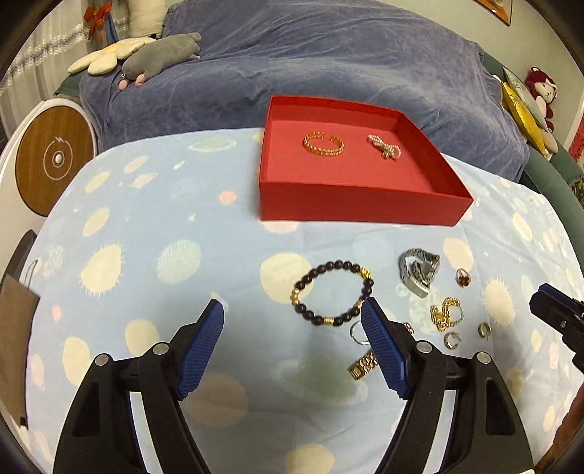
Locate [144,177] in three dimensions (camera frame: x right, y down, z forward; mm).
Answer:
(-208, -95, 257)

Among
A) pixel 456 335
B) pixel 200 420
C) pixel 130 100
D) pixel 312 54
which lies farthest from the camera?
pixel 312 54

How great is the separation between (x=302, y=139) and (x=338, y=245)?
0.649 ft

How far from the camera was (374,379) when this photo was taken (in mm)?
142

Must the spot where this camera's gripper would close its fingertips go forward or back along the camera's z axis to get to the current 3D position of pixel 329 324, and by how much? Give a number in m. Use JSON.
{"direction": "forward", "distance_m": 0.036}

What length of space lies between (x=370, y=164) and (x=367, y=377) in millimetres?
266

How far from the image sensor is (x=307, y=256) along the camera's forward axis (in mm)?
201

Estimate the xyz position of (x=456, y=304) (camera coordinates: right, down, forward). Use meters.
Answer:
(0.163, 0.059, 0.177)

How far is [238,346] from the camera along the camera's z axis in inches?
6.01

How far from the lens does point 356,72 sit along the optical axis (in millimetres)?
651

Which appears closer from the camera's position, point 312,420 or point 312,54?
point 312,420

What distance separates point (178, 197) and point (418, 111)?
845 millimetres

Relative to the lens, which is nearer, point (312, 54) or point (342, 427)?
point (342, 427)

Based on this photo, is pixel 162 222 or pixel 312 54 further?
pixel 312 54

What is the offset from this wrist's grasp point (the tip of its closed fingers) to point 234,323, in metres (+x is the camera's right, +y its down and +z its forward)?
(-0.045, 0.025, 0.032)

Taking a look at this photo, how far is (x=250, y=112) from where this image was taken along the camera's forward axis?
687mm

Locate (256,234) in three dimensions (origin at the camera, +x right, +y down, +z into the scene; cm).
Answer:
(-3.5, -1.0, 21.1)

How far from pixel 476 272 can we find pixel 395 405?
0.591 feet

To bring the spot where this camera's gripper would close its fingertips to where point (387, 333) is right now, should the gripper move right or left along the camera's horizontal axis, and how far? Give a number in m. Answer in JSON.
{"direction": "right", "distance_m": 0.039}

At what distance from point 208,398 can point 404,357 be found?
0.14 m

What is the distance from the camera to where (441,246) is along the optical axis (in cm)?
21.8

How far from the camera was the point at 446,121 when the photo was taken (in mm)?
641

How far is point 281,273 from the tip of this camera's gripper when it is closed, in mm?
61

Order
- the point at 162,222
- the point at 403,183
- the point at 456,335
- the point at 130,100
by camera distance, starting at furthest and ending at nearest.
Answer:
the point at 130,100 → the point at 403,183 → the point at 162,222 → the point at 456,335

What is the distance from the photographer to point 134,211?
0.724 feet

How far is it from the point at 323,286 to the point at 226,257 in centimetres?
8.9

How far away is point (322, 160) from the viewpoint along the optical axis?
288 mm
